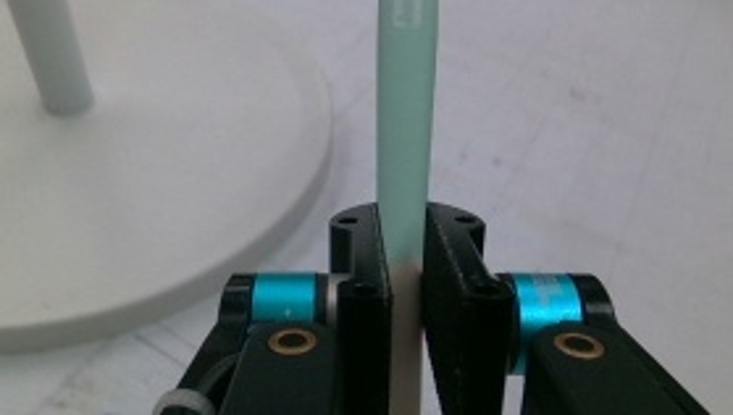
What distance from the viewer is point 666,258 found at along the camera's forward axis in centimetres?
21.4

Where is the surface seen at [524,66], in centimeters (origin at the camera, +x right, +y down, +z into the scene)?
(8.1, -7.2, 29.9)

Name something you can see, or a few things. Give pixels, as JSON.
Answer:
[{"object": "mint-green utensil handle", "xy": [408, 80]}]

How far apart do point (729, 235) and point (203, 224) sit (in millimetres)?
200

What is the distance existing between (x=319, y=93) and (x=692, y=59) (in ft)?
0.722

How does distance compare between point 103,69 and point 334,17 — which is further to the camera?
point 334,17

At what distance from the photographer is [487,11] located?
13.32 inches

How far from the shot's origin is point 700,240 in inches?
8.77

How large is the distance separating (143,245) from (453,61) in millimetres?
186

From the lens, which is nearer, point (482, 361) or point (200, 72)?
point (482, 361)

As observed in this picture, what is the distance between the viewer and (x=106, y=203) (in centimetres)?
18.8

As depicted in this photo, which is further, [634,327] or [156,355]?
[634,327]

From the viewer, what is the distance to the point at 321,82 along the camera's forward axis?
0.249m

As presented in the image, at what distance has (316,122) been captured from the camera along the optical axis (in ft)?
0.756

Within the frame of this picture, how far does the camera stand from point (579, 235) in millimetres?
218

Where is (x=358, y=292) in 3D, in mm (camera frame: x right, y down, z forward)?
(-1, 12, 79)

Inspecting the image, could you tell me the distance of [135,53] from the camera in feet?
0.822

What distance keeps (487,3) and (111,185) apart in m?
0.247
